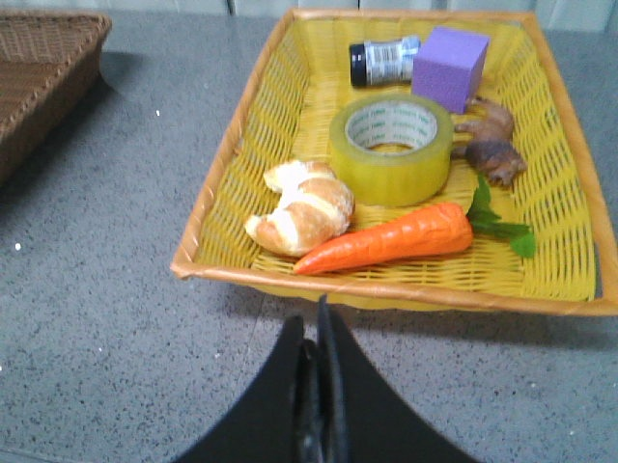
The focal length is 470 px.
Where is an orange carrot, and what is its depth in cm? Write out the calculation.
Location: (438, 229)
Endpoints: (314, 247), (469, 224)
Span in the image = √((469 − 314)² + (247 − 224)²) = 157 px
Real span ≈ 11.9 cm
Depth = focal length × real span ÷ span in the image = 470 × 11.9 ÷ 157 = 35.6 cm
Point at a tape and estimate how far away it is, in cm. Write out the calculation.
Location: (400, 177)
Endpoints: (330, 149), (450, 149)
Span in the image = 450 − 330 = 120 px
Real span ≈ 10.2 cm
Depth = focal length × real span ÷ span in the image = 470 × 10.2 ÷ 120 = 40.0 cm
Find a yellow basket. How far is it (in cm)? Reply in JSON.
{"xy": [299, 86], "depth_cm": 54.7}
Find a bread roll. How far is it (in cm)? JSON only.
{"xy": [314, 209], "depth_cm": 36.6}
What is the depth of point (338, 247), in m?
0.358
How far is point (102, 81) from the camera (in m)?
0.610
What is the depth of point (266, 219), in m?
0.366
